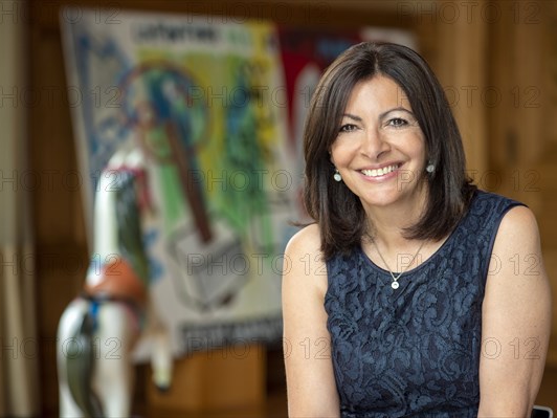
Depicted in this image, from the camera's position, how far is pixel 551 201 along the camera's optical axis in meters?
8.28

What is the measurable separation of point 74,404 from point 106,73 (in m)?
2.02

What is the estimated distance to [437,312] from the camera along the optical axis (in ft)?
9.69

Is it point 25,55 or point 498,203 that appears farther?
point 25,55

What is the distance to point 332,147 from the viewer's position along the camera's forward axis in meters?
3.00

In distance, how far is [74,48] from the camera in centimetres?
622

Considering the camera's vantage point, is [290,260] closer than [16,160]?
Yes

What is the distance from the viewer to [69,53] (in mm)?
6214

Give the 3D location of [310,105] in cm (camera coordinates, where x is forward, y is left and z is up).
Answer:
(297, -6, 20)

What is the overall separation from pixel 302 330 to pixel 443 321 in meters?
0.30

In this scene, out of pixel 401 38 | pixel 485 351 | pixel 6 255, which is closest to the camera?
pixel 485 351

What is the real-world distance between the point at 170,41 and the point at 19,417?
1.72m

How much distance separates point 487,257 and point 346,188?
0.38 m

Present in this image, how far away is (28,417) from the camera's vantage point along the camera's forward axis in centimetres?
632

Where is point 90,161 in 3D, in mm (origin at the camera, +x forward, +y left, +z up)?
(6185, 752, 188)

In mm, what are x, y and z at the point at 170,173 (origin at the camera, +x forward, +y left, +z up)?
(6553, 459, 151)

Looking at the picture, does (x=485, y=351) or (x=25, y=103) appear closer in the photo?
(x=485, y=351)

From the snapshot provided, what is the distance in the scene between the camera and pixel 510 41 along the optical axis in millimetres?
8377

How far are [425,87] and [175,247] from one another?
377cm

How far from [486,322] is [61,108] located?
406 cm

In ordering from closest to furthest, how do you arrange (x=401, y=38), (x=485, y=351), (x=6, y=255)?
(x=485, y=351) < (x=6, y=255) < (x=401, y=38)

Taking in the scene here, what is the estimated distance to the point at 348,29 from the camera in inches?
304

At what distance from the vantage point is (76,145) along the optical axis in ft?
20.7
